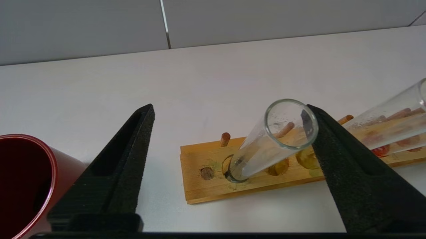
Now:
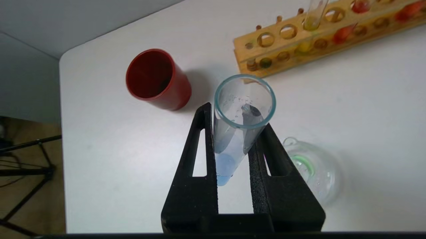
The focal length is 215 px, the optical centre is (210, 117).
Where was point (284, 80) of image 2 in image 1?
[248, 206]
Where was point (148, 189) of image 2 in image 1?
out of view
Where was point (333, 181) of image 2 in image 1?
out of view
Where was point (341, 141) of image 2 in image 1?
out of view
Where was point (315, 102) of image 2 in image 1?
out of view
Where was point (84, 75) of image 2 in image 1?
out of view
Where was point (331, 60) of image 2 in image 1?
[312, 186]
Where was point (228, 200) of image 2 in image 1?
out of view
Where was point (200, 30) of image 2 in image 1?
[137, 100]
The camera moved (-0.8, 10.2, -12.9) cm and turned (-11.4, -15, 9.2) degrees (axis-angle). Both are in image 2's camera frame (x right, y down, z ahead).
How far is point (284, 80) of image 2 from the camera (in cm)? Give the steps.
In image 1: (248, 206)
Lens distortion: small
Without the rotation = (248, 206) rotated by (11.4, 15, -9.2) degrees = (317, 153)
Disparity in y = 153 − 80 = 73 px
Pixels from centre = 153 − 117 = 36 px
Depth = (focal length × move down − pixels from centre × move ahead) ÷ disparity = (215 × 10.2 − 36 × (-12.9)) ÷ 73 = (2193 − (-464.4)) ÷ 73 = 2657.4 ÷ 73 = 36.4 cm
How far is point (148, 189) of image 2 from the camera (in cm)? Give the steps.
In image 1: out of view, so can't triangulate
Estimated depth ≈ 37.7 cm
